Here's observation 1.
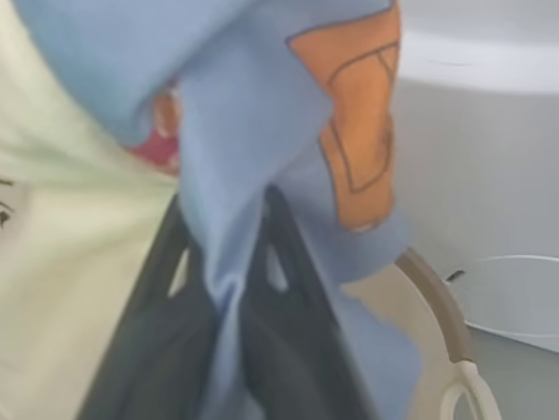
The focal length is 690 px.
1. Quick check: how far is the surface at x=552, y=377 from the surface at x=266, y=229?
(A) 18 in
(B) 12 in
A
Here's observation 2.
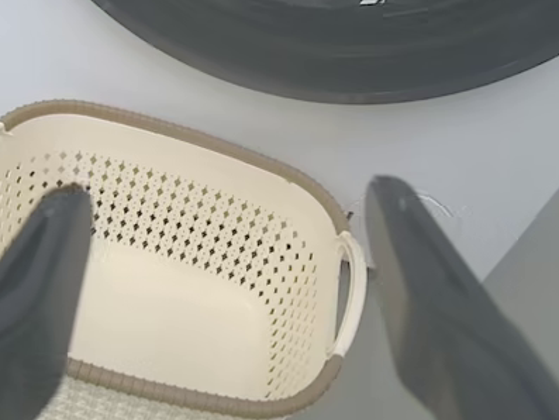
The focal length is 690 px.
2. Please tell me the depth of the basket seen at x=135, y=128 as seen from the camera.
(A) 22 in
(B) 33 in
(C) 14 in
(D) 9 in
A
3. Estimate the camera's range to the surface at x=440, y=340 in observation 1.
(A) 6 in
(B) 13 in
B
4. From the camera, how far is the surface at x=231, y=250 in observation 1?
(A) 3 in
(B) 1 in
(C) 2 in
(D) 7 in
A
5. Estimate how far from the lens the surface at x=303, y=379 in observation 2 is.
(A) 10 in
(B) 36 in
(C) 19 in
C
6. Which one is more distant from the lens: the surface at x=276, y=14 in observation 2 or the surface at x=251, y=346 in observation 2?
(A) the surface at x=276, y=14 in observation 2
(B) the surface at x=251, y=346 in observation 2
B
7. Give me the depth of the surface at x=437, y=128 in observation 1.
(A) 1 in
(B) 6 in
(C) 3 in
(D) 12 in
D
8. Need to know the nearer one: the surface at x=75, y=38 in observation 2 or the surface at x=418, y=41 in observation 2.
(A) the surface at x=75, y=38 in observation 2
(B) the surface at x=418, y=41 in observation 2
B
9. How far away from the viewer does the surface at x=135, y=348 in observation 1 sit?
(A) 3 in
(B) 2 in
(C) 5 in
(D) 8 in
A
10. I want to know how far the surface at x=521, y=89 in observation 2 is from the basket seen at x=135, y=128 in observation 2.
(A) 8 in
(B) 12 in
B
